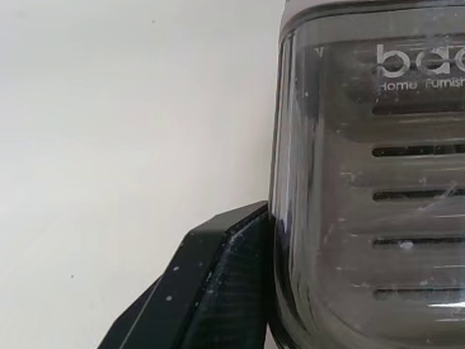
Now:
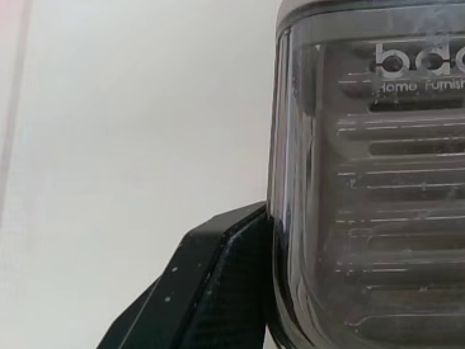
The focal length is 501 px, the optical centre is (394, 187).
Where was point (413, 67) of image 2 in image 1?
moved
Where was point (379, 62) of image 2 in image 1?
moved
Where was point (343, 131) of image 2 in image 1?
moved
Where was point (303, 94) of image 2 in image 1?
moved
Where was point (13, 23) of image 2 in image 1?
out of view
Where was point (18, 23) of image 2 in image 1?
out of view
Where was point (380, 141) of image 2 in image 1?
moved
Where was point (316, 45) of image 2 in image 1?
moved
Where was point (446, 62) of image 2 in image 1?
moved
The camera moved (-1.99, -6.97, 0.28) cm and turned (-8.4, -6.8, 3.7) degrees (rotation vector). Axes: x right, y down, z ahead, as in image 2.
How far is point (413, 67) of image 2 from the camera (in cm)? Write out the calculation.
Same point in image 1: it moved, so can't triangulate
Depth ≈ 9.6 cm
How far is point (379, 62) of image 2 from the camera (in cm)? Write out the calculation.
Same point in image 1: it moved, so can't triangulate
Depth ≈ 9.7 cm
